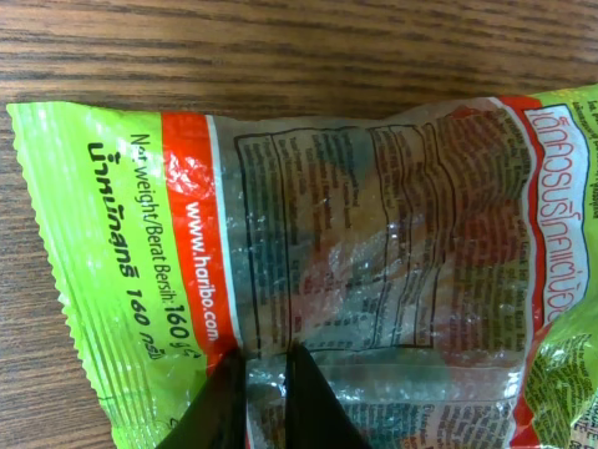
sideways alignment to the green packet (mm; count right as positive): 36
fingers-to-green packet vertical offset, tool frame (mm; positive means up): 31
